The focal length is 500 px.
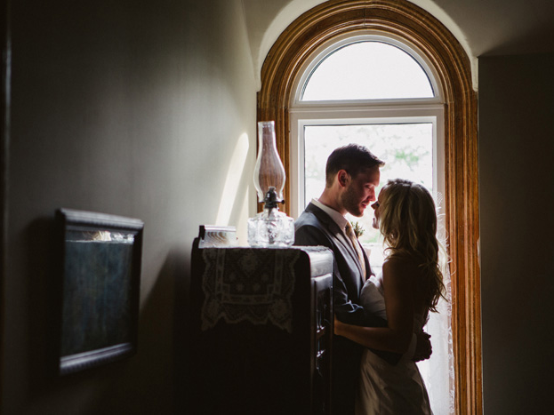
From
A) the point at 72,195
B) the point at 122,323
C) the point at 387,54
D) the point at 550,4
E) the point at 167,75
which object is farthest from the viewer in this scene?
the point at 387,54

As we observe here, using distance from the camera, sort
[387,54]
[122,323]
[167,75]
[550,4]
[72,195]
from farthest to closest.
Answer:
[387,54] → [550,4] → [167,75] → [122,323] → [72,195]

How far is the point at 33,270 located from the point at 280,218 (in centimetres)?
107

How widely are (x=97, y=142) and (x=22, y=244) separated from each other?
336 mm

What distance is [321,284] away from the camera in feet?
5.77

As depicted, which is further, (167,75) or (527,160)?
(527,160)

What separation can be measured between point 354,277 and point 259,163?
843 mm

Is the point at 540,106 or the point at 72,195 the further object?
the point at 540,106

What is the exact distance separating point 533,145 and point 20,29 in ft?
10.3

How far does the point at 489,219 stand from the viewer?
3.20 metres

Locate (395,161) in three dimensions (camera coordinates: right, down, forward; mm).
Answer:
(860, -336, 3637)

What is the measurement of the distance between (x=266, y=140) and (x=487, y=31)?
6.74ft

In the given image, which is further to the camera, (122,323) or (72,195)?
(122,323)

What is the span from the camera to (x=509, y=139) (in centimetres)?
321

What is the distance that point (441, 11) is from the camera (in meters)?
3.31

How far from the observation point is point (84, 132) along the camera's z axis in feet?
3.46

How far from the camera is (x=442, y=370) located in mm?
3335

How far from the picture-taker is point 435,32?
3476 millimetres

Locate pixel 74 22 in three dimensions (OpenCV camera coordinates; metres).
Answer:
(-0.40, -0.37, 1.00)

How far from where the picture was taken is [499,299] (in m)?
3.17

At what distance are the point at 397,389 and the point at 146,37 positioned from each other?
170cm

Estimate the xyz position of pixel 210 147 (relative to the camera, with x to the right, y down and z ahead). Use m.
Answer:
(-0.28, -0.25, 2.10)

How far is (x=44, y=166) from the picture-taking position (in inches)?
35.5
